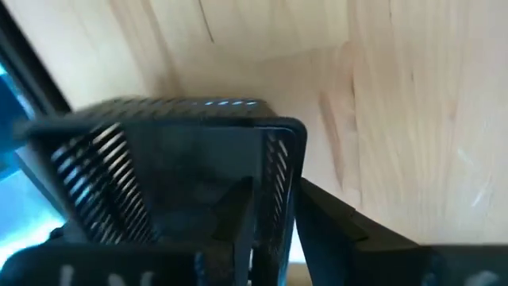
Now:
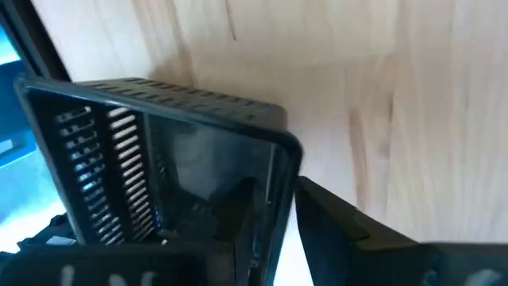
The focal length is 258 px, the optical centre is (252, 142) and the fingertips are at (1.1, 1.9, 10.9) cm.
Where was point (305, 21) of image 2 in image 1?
[273, 18]
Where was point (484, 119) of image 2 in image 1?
[428, 89]
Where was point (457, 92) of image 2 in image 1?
[404, 69]
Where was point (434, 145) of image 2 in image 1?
[392, 114]
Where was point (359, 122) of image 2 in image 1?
[327, 102]
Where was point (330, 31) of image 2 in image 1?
[294, 26]
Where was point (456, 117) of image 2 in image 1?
[407, 90]
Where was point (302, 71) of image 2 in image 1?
[274, 63]
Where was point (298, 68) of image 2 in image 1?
[271, 61]
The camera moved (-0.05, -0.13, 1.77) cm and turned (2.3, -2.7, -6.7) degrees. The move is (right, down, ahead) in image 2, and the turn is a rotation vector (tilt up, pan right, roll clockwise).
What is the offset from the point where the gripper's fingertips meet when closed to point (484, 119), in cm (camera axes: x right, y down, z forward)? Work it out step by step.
Same point in image 1: (428, 89)
Lens distortion: small
Corrected for the turn = (428, 89) rotated by (-2.3, 2.7, 6.7) degrees = (450, 120)
Shift in x = 450 - 484 = -34 px
Pixels from centre = 450 - 252 = 198 px
Depth = (focal length × move right - pixels from centre × move ahead) / shift = (258 × (-0.05) - 198 × 1.77) / (-34) = (-12.9 - 350.46) / (-34) = -363.36 / (-34) = 10.7 cm
Right of the camera ≈ 9.8 cm
Down from the camera ≈ -0.9 cm
From the fingertips = (right, down, depth) - fingertips = (9.8, -0.9, 10.7) - (1.1, 1.9, 10.9) = (8.7, -2.8, -0.2) cm
Between the fingers? no
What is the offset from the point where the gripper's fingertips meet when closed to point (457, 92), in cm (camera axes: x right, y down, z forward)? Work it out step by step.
Same point in image 1: (404, 69)
Lens distortion: small
Corrected for the turn = (404, 69) rotated by (-2.3, 2.7, 6.7) degrees = (426, 97)
Shift in x = 426 - 457 = -31 px
Pixels from centre = 426 - 252 = 174 px
Depth = (focal length × move right - pixels from centre × move ahead) / shift = (258 × (-0.05) - 174 × 1.77) / (-31) = (-12.9 - 307.98) / (-31) = -320.88 / (-31) = 10.4 cm
Right of the camera = (x - centre x) × depth / focal length = (457 - 252) × 10.4 / 258 = 8.3 cm
Down from the camera = (y - centre y) × depth / focal length = (92 - 142) × 10.4 / 258 = -2.0 cm
From the fingertips = (right, down, depth) - fingertips = (8.3, -2.0, 10.4) - (1.1, 1.9, 10.9) = (7.2, -3.9, -0.5) cm
Between the fingers? no
